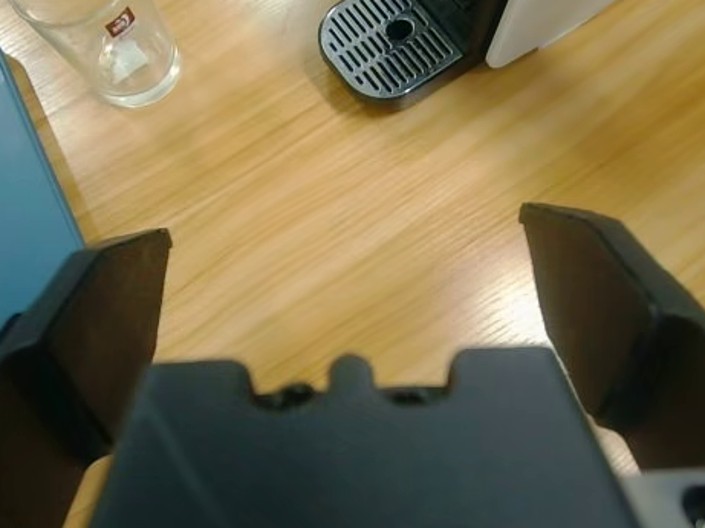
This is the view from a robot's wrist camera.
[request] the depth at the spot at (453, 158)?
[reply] 0.314 m
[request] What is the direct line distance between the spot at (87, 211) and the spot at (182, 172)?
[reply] 0.069 m
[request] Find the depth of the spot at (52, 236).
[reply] 0.299 m
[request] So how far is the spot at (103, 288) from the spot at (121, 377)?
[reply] 0.018 m
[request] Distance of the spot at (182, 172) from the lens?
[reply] 0.311 m
